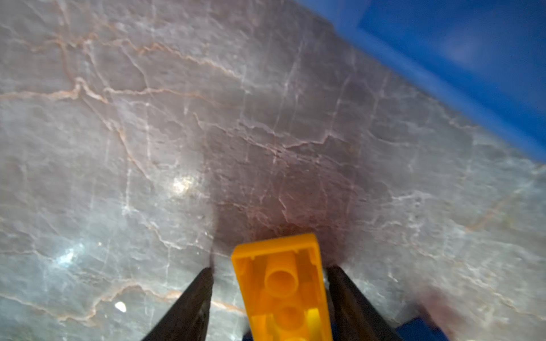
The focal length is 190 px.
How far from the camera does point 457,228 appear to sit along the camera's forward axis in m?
0.09

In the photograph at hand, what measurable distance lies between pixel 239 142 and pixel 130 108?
0.160 ft

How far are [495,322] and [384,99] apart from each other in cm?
12.3

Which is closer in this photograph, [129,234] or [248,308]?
[248,308]

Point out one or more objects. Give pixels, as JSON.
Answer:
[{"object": "yellow brick", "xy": [281, 280]}]

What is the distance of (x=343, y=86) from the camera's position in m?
0.07

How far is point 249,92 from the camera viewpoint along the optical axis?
0.08 metres

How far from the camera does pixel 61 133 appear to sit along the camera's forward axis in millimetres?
86

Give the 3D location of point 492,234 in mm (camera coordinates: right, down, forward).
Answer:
(100, 28, 87)

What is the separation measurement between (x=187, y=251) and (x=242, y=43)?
3.66 inches

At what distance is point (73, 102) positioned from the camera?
3.26 inches

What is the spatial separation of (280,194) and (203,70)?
5.8 cm

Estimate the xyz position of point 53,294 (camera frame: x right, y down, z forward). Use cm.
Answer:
(-12.4, 6.7, 10.9)

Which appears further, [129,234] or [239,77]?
[129,234]

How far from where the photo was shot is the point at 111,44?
76mm

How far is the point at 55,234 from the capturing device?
0.326 ft

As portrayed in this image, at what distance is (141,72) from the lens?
78 millimetres
